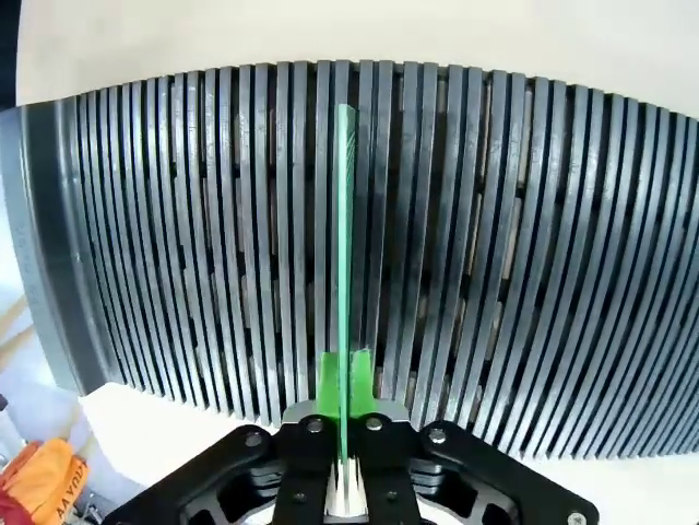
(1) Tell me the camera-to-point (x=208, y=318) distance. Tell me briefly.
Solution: Point (x=208, y=318) lies at roughly 18.4 centimeters from the camera.
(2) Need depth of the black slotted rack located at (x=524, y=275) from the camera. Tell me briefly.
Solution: From the lens, the black slotted rack located at (x=524, y=275) is about 14.9 centimeters away.
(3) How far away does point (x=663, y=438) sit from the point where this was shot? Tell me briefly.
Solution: Point (x=663, y=438) is at a depth of 15.9 centimeters.
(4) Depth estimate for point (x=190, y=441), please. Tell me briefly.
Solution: Point (x=190, y=441) lies at roughly 25.4 centimeters from the camera.
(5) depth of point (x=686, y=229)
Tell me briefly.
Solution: The estimated depth of point (x=686, y=229) from the camera is 12.4 centimeters.
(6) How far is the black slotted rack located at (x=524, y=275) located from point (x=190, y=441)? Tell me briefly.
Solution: The distance separating the black slotted rack located at (x=524, y=275) and point (x=190, y=441) is roughly 24.7 centimeters.
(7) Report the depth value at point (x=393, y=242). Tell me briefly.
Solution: Point (x=393, y=242) sits 15.6 centimeters from the camera.
